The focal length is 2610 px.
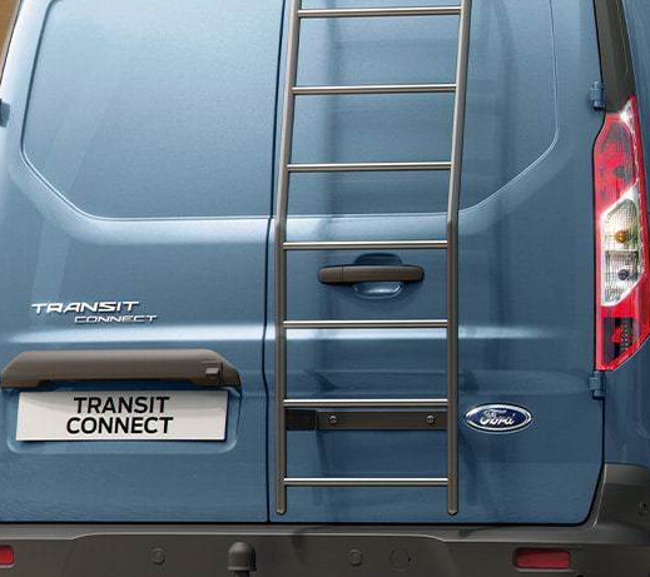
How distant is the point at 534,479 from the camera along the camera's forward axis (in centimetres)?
724

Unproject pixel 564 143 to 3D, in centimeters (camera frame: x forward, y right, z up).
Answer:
(733, 67, 41)

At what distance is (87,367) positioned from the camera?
25.0ft

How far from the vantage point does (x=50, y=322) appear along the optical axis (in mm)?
7716

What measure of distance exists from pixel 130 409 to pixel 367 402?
28.7 inches

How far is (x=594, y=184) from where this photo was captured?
729cm

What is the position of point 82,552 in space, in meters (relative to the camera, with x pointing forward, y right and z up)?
(7.61, -0.70, -0.77)

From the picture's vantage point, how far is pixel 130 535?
7556 millimetres

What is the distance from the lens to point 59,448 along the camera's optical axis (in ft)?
25.2

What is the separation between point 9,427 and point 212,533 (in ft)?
2.41

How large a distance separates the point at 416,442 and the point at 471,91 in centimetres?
101

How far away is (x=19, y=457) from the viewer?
7734 millimetres

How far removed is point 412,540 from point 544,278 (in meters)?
0.82

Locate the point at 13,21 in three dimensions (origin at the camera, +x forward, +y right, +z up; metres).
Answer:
(8.10, -0.96, 0.82)

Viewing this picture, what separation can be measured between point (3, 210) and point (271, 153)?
86 centimetres

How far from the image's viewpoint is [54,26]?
315 inches

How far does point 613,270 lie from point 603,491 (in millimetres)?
613

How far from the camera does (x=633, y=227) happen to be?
23.8 ft
